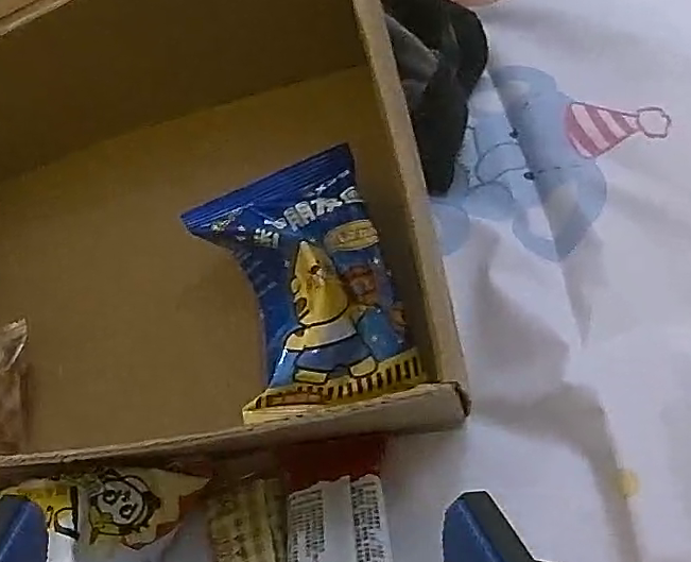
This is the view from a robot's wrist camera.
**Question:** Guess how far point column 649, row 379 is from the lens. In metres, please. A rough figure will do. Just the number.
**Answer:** 0.22

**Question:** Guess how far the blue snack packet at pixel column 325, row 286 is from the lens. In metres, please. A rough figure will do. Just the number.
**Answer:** 0.24

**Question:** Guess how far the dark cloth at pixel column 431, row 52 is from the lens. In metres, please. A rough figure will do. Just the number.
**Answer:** 0.30

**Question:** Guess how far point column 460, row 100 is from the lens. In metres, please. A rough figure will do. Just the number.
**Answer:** 0.30

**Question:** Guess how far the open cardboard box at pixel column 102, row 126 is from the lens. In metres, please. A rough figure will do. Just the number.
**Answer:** 0.32

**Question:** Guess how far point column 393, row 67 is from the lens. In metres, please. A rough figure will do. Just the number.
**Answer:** 0.21

